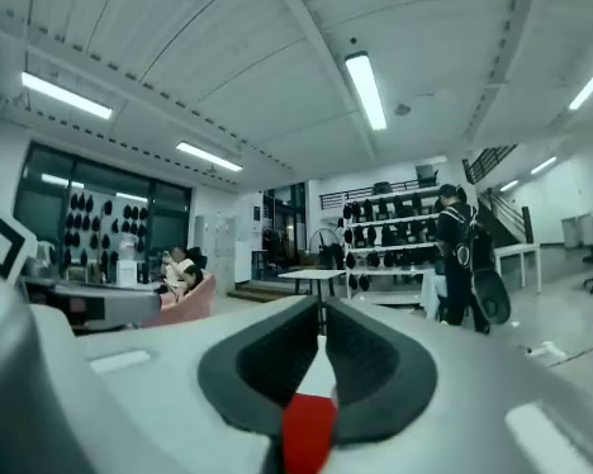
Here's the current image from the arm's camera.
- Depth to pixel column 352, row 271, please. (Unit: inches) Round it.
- 120 inches.
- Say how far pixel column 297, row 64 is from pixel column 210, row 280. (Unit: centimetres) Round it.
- 231 centimetres.
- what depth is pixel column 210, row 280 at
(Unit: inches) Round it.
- 72 inches.
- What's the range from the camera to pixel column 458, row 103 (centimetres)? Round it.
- 169 centimetres.
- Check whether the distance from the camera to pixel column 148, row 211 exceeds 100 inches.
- Yes.
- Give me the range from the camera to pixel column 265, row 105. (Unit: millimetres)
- 2100 millimetres.
